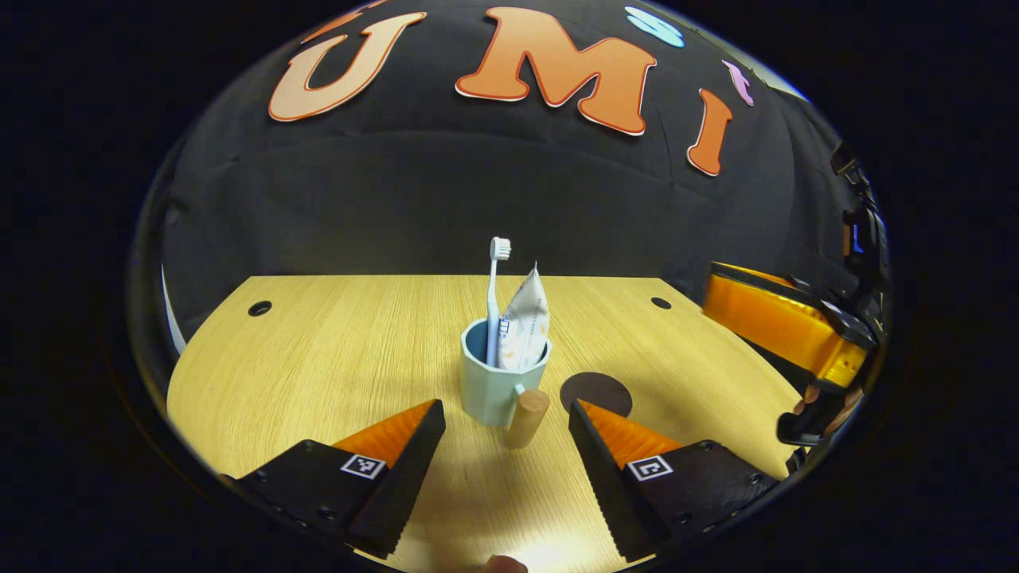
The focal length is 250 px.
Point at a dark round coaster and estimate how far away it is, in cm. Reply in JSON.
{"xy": [595, 391], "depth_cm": 29.4}
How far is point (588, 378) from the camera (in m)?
0.315
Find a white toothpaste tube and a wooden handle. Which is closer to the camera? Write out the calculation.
White toothpaste tube: at (525, 322), depth ≈ 20.8 cm
Wooden handle: at (527, 416), depth ≈ 16.2 cm
Compare the depths: 16.2 < 20.8
Closer: wooden handle
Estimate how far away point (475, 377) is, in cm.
20.1
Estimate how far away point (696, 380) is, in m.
0.318
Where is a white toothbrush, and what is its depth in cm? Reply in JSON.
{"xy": [493, 320], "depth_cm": 22.0}
